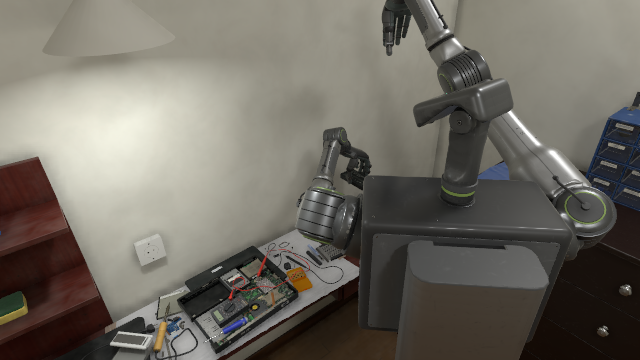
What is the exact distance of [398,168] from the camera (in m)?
2.031

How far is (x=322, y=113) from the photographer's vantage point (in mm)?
1538

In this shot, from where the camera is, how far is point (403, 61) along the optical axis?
172.1 centimetres

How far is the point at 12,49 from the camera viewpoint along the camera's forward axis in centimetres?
87.0

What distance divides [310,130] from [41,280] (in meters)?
1.002

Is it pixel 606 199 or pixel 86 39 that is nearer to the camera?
pixel 86 39

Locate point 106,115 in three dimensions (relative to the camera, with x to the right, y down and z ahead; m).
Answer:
(-0.587, -0.177, 1.045)

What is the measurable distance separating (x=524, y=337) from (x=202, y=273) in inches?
44.91

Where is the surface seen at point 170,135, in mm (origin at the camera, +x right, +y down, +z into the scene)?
(-464, -138, 1180)

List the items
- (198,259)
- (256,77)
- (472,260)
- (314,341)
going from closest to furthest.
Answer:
(472,260), (256,77), (198,259), (314,341)

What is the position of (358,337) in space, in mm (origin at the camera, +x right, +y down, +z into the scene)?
(205, 839, 2027)

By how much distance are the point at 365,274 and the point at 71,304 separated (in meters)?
0.794

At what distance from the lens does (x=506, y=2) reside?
64.16 inches

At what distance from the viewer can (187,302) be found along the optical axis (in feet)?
4.332

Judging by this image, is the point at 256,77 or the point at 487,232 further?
the point at 256,77

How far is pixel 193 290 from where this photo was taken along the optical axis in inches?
52.89

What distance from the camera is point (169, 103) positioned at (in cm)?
114.0

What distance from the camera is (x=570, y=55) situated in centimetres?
150.9

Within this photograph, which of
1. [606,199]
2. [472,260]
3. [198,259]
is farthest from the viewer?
[198,259]

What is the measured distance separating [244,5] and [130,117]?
47.9cm

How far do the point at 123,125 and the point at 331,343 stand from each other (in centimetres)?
150.1

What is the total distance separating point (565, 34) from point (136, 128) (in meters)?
1.608

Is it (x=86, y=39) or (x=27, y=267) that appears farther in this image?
(x=27, y=267)
